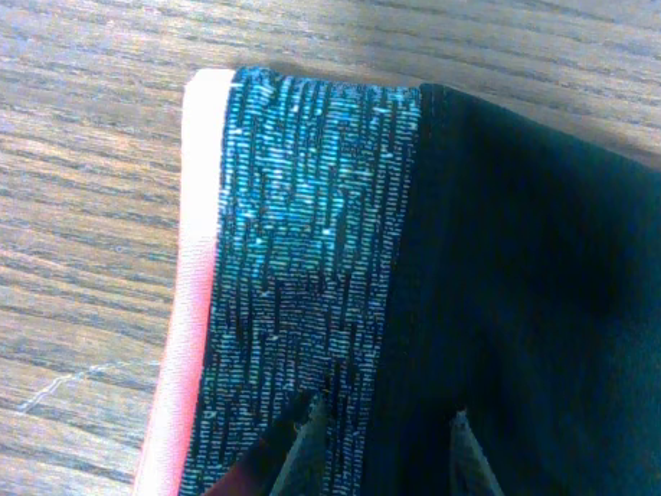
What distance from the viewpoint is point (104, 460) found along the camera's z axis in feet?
0.347

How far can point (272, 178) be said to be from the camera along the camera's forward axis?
3.98 inches

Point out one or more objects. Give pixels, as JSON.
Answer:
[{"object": "grey patterned band", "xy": [303, 235]}]

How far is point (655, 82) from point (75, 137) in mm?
139

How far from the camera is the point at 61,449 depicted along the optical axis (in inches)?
4.21

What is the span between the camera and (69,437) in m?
0.107

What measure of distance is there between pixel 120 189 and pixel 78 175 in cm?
1.1

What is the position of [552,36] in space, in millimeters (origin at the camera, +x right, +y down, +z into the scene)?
(54, -51, 109)

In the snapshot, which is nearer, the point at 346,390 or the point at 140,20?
the point at 346,390

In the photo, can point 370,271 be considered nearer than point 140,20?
Yes

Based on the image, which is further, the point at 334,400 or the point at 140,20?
the point at 140,20

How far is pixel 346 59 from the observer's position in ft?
0.370

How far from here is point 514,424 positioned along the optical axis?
98 mm

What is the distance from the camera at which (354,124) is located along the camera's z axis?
0.100m

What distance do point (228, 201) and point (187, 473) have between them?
5.8cm

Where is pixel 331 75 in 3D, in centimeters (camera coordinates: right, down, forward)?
(0.1, -4.1, 11.3)

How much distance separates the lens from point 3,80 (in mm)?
120

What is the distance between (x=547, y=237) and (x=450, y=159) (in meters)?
0.028
